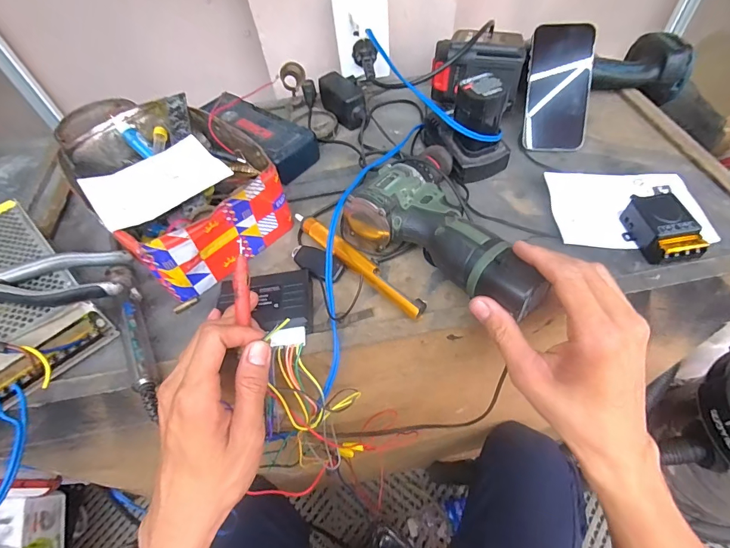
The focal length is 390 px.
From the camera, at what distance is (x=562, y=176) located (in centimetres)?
43.4

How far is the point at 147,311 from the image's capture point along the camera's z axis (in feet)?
1.254

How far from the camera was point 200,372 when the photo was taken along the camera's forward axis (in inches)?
10.57

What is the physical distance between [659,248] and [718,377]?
416mm

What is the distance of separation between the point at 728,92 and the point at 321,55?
2.399ft

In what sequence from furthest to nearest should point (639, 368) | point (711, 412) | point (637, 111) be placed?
point (711, 412), point (637, 111), point (639, 368)

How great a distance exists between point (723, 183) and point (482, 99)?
28.1 centimetres

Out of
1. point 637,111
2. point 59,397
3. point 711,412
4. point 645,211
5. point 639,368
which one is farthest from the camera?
point 711,412

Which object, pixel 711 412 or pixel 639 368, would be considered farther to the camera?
pixel 711 412

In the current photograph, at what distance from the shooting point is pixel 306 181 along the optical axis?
48.4 cm

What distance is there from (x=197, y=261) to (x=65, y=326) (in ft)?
0.399

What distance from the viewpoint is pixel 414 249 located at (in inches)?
15.97

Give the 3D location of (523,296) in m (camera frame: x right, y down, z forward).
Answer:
(0.119, 0.017, 0.293)

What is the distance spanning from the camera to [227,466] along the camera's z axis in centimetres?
26.6

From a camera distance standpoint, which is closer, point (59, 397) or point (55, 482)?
point (59, 397)

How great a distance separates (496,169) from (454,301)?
0.643 ft

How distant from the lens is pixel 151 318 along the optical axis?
0.382m

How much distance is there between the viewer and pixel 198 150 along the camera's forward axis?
411mm

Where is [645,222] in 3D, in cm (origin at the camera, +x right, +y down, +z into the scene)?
(26.4, -4.9, 36.6)

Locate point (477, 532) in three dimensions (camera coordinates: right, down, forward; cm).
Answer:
(15.1, 34.7, 52.3)

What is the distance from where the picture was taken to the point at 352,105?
524 mm

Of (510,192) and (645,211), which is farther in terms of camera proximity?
(510,192)

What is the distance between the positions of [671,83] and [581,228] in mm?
295
